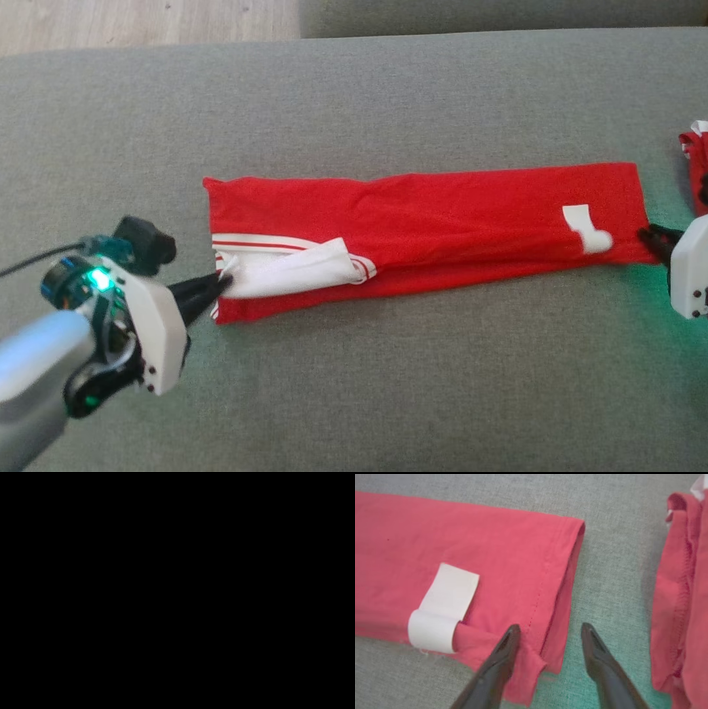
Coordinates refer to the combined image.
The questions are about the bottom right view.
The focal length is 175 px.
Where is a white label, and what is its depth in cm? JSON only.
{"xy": [444, 604], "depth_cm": 11.7}
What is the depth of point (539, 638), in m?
0.11
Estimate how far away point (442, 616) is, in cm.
11.0
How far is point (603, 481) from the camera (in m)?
0.15
